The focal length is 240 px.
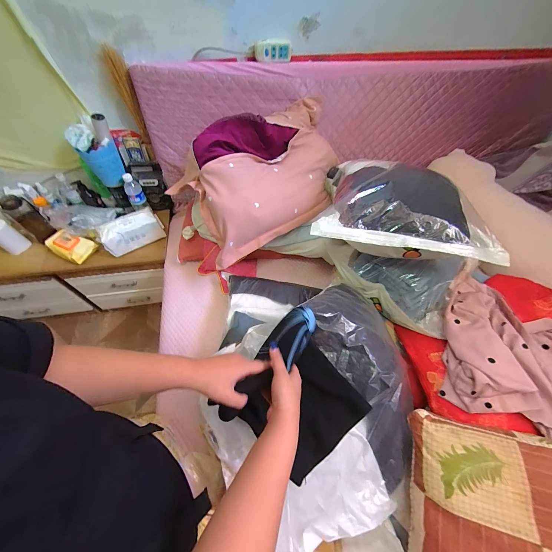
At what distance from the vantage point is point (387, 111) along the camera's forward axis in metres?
0.93

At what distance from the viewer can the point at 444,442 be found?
481 mm

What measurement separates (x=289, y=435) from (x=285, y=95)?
1017mm

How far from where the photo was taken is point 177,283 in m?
0.93

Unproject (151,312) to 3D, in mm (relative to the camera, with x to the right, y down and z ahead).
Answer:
(-698, 204, 1360)

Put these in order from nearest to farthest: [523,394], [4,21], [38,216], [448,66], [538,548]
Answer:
1. [538,548]
2. [523,394]
3. [4,21]
4. [448,66]
5. [38,216]

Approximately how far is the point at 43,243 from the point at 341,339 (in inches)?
48.08

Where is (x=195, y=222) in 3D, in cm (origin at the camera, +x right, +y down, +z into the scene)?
(-29.7, -19.7, 89.9)

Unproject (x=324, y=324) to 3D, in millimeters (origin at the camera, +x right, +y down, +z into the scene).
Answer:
(113, 114, 567)

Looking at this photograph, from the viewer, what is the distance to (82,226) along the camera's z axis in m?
1.01

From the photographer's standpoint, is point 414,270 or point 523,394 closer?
point 523,394

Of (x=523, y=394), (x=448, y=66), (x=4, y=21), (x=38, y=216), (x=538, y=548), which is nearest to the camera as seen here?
(x=538, y=548)

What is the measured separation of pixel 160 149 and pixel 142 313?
34.03 inches

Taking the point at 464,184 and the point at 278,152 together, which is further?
the point at 464,184

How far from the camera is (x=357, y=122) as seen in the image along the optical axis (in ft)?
3.07

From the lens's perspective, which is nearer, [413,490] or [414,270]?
[413,490]

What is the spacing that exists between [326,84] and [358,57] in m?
0.19

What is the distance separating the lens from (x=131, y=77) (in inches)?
30.92

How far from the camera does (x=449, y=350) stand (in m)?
0.63

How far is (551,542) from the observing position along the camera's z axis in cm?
39.8

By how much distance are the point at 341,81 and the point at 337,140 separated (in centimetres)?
19.0

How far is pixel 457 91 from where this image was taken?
3.012 ft

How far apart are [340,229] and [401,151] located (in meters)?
0.74
